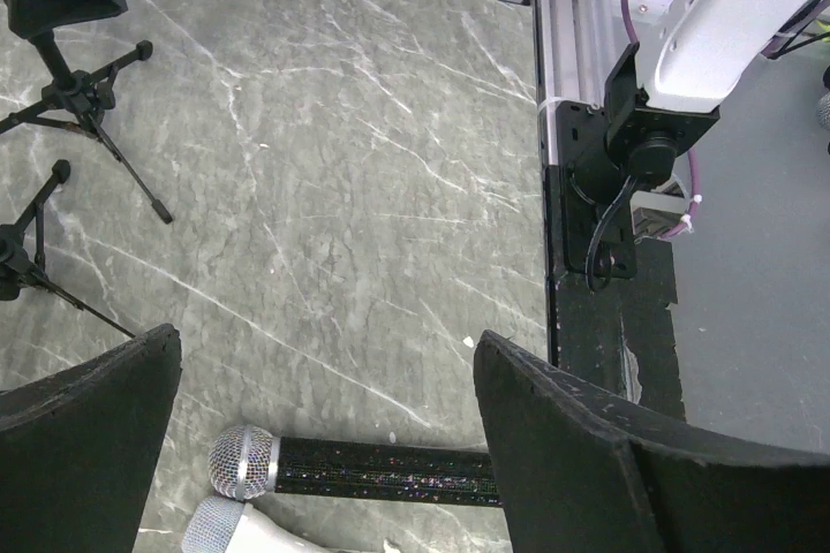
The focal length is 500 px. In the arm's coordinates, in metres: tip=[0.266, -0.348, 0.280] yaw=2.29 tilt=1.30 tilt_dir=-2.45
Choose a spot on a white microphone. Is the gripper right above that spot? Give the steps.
White microphone: at (228, 529)
Spot straight below the gripper: (306, 433)
Error right in the picture ≈ -0.049 m
Error up in the picture ≈ -0.066 m
Picture right, in the arm's axes = (cos(yaw), sin(yaw)) = (cos(2.29), sin(2.29)) = (-0.659, 0.752)
Picture up, in the arm's axes = (-sin(yaw), cos(yaw)) = (-0.752, -0.659)
Move = error right * picture right + error up * picture up = -0.049 * (-0.659, 0.752) + (-0.066) * (-0.752, -0.659) = (0.082, 0.007) m
Target = tip + move = (0.266, -0.348) + (0.082, 0.007) = (0.348, -0.341) m
Distance to move = sqrt(0.082^2 + 0.007^2) = 0.082 m
Lined up (within 0.02 m)? 0.082 >= 0.02, so no
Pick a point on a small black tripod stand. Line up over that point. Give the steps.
Small black tripod stand: at (78, 92)
Spot straight below the gripper: (306, 433)
Error right in the picture ≈ -0.194 m
Error up in the picture ≈ 0.247 m
Picture right, in the arm's axes = (cos(yaw), sin(yaw)) = (cos(2.29), sin(2.29)) = (-0.659, 0.752)
Picture up, in the arm's axes = (-sin(yaw), cos(yaw)) = (-0.752, -0.659)
Move = error right * picture right + error up * picture up = -0.194 * (-0.659, 0.752) + 0.247 * (-0.752, -0.659) = (-0.058, -0.309) m
Target = tip + move = (0.266, -0.348) + (-0.058, -0.309) = (0.208, -0.657) m
Distance to move = sqrt((-0.058)^2 + (-0.309)^2) = 0.314 m
Lined up before the move (within 0.02 m)? 0.314 >= 0.02, so no
